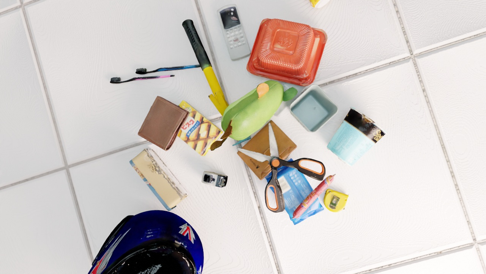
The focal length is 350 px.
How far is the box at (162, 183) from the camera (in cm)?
92.9
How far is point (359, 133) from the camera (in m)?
0.818
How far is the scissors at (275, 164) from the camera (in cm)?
86.5
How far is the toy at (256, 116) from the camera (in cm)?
84.8
